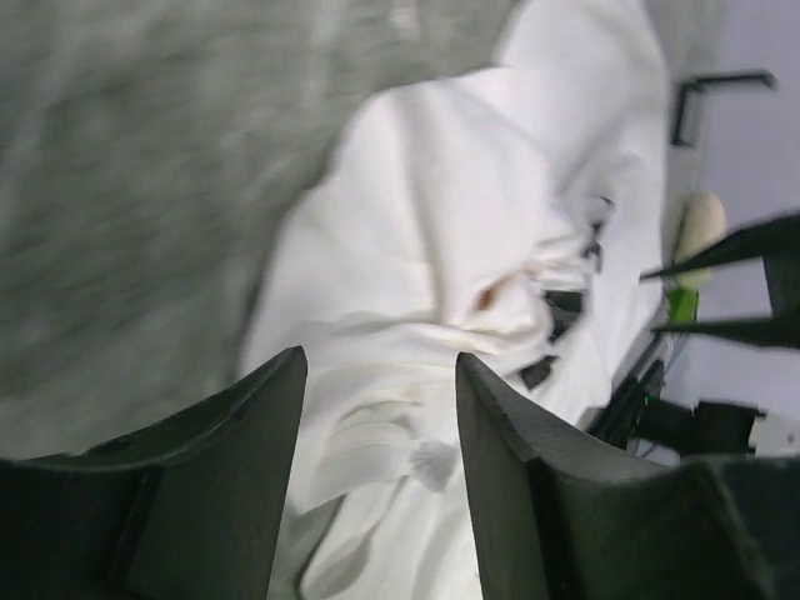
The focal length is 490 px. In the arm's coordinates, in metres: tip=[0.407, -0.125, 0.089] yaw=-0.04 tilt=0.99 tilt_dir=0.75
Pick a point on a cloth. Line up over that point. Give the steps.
Cloth: at (451, 213)
Spot straight below the gripper: (246, 313)
Gap right in the picture ≈ 0.105 m
Gap up in the picture ≈ 0.037 m
Picture right, in the arm's axes = (cos(yaw), sin(yaw)) = (cos(-0.04), sin(-0.04)) = (0.999, -0.040)
Picture up, in the arm's axes = (-sin(yaw), cos(yaw)) = (0.040, 0.999)
Move = gap right × picture right + gap up × picture up = 0.105 × (0.999, -0.040) + 0.037 × (0.040, 0.999) = (0.106, 0.033) m
Target = tip + move = (0.407, -0.125) + (0.106, 0.033) = (0.513, -0.092) m
Distance to move = √(0.106² + 0.033²) = 0.111 m
Lined up already (within 0.02 m)? 0.111 ≥ 0.02, so no
